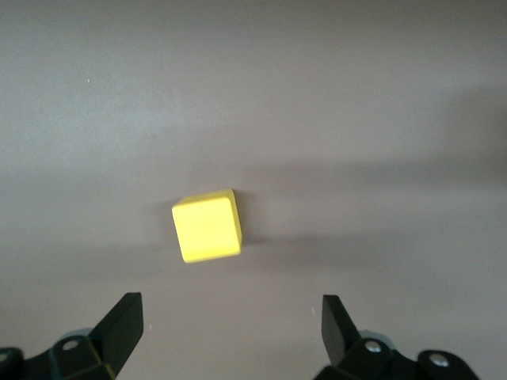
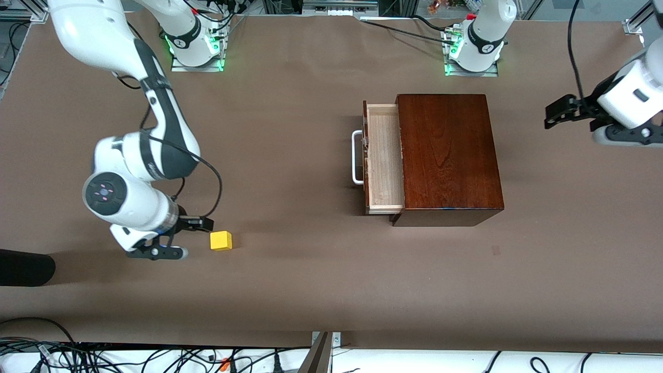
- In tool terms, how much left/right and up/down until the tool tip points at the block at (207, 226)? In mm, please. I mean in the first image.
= left by 28, up by 20
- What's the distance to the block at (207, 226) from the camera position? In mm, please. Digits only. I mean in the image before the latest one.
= 254
